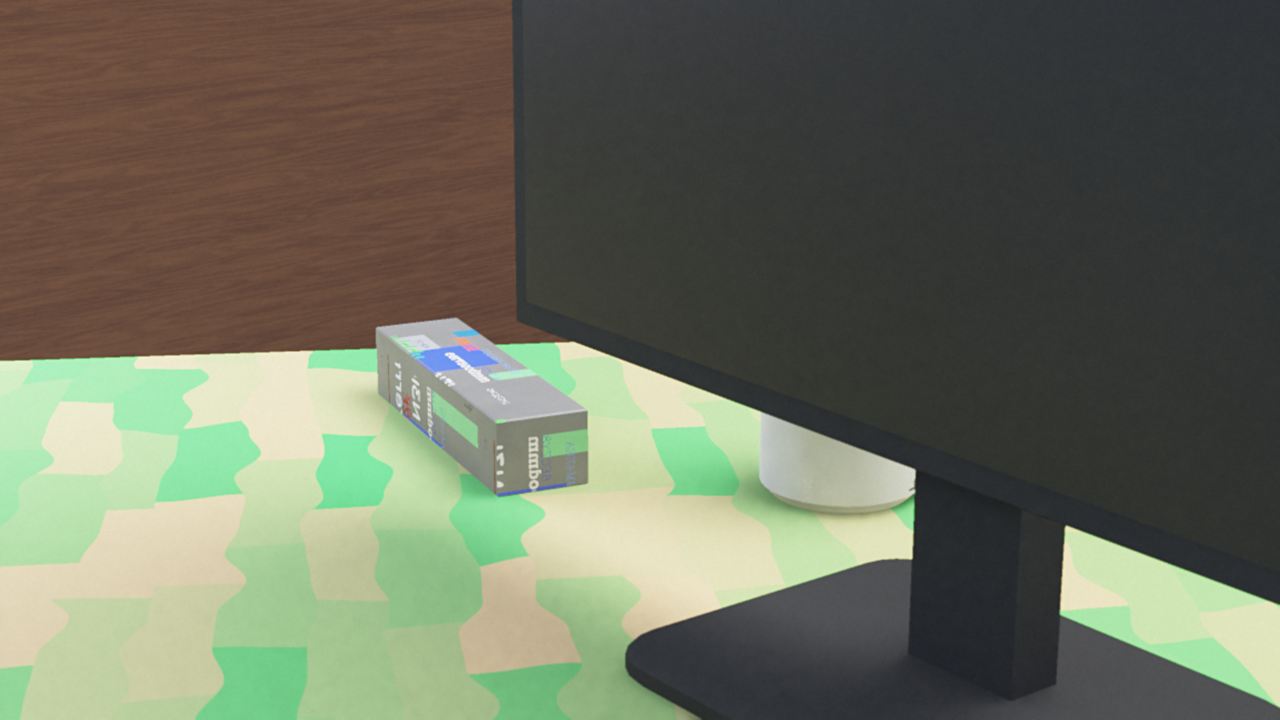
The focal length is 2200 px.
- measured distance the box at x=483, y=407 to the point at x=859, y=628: 0.262 m
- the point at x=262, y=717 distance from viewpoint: 0.835 m
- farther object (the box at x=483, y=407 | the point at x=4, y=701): The box at x=483, y=407
